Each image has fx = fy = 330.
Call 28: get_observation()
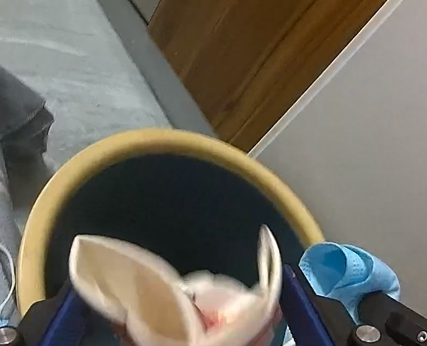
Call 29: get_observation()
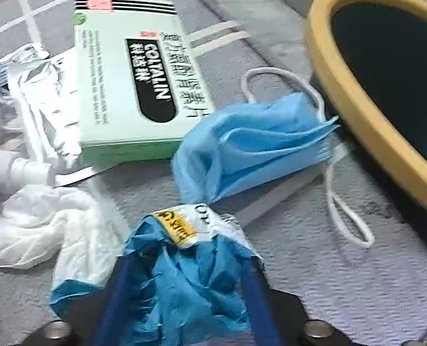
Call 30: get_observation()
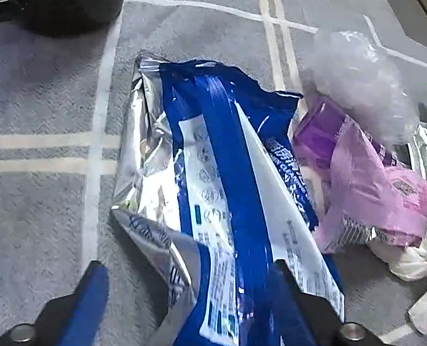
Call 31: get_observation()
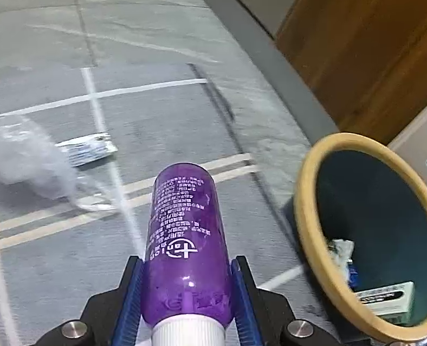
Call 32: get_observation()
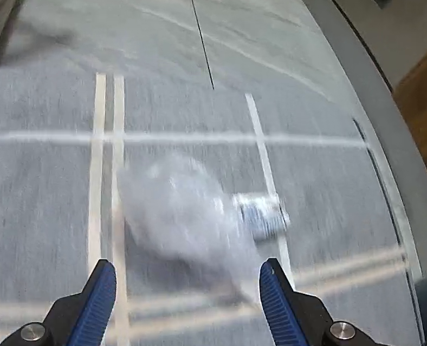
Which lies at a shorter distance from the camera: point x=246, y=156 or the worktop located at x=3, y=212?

worktop located at x=3, y=212

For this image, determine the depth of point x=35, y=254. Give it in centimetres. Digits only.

16.9

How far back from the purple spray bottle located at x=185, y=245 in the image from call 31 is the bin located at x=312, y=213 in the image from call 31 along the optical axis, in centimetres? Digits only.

18.3

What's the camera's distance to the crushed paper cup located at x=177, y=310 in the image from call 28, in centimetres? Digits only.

8.6

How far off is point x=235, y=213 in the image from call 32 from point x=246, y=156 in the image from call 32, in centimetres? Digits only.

8.5

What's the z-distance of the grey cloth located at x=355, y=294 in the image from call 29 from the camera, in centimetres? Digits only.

14.7

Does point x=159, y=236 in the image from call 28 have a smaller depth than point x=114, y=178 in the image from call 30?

nope

